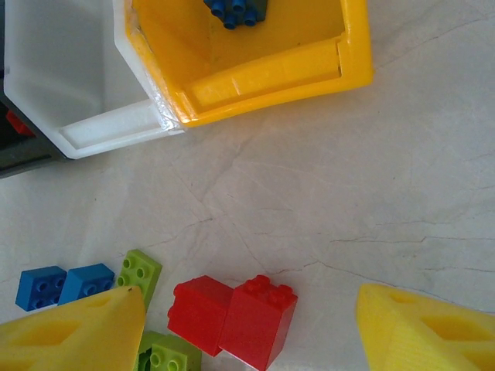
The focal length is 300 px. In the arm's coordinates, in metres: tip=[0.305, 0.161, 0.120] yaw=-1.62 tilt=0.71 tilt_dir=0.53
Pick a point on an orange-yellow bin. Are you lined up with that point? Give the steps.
Orange-yellow bin: at (203, 57)
Going straight down, the gripper lands at: (321, 261)
Offset right in the picture ≈ -0.074 m
Offset up in the picture ≈ 0.143 m
Picture right, in the arm's axes = (cos(yaw), sin(yaw)) = (cos(-1.62), sin(-1.62)) = (-0.049, -0.999)
Picture up, in the arm's axes = (-sin(yaw), cos(yaw)) = (0.999, -0.049)
Move = offset right · picture right + offset up · picture up = -0.074 · (-0.049, -0.999) + 0.143 · (0.999, -0.049) = (0.146, 0.067) m
Goal = tip + move = (0.305, 0.161) + (0.146, 0.067) = (0.451, 0.228) m
Distance to move = √(0.146² + 0.067²) = 0.161 m
Lined up (within 0.02 m)? 0.161 ≥ 0.02, so no
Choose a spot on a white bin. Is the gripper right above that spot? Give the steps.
White bin: at (69, 79)
Going straight down, the gripper lands at: (321, 261)
Offset right in the picture ≈ -0.195 m
Offset up in the picture ≈ 0.146 m
Picture right, in the arm's axes = (cos(yaw), sin(yaw)) = (cos(-1.62), sin(-1.62)) = (-0.049, -0.999)
Picture up, in the arm's axes = (-sin(yaw), cos(yaw)) = (0.999, -0.049)
Move = offset right · picture right + offset up · picture up = -0.195 · (-0.049, -0.999) + 0.146 · (0.999, -0.049) = (0.155, 0.188) m
Goal = tip + move = (0.305, 0.161) + (0.155, 0.188) = (0.460, 0.349) m
Distance to move = √(0.155² + 0.188²) = 0.244 m
Lined up (within 0.02 m)? 0.244 ≥ 0.02, so no
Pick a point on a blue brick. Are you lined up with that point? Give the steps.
Blue brick: at (42, 284)
Going straight down, the gripper lands at: (321, 261)
Offset right in the picture ≈ -0.244 m
Offset up in the picture ≈ -0.029 m
Picture right, in the arm's axes = (cos(yaw), sin(yaw)) = (cos(-1.62), sin(-1.62)) = (-0.049, -0.999)
Picture up, in the arm's axes = (-sin(yaw), cos(yaw)) = (0.999, -0.049)
Move = offset right · picture right + offset up · picture up = -0.244 · (-0.049, -0.999) + (-0.029) · (0.999, -0.049) = (-0.017, 0.245) m
Goal = tip + move = (0.305, 0.161) + (-0.017, 0.245) = (0.288, 0.406) m
Distance to move = √((-0.017)² + 0.245²) = 0.246 m
Lined up (within 0.02 m)? 0.246 ≥ 0.02, so no
